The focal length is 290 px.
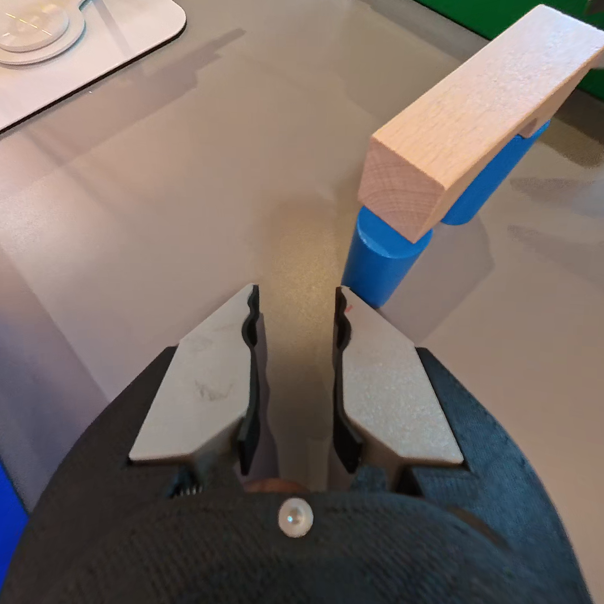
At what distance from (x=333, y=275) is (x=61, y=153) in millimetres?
221

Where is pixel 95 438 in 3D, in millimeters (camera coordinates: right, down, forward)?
(-47, 31, 64)

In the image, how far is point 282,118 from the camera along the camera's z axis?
224 mm

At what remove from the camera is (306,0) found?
278 mm

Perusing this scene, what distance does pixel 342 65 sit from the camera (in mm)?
243

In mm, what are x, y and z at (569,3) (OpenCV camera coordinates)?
(177, -197, 204)

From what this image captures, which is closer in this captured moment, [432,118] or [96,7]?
[432,118]

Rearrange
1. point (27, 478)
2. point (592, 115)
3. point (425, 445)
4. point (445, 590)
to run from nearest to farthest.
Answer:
point (445, 590)
point (425, 445)
point (27, 478)
point (592, 115)

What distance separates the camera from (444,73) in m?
0.236

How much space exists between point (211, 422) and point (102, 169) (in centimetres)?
22.3

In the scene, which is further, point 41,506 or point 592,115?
point 592,115

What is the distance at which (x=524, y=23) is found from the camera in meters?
0.109

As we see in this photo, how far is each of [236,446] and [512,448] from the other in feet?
0.206

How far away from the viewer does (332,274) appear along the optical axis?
0.576 ft

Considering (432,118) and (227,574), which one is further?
(432,118)

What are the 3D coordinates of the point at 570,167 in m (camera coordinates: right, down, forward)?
(0.178, -0.088, 0.199)

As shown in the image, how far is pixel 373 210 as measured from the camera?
0.370ft

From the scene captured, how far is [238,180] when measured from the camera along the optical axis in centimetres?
20.3

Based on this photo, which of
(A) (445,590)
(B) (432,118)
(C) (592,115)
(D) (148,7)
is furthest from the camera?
(D) (148,7)

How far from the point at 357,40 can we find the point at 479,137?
0.235m

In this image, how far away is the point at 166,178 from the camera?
0.206 metres

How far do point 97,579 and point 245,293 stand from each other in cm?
9.3

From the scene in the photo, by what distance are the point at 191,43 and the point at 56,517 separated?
1.110 ft
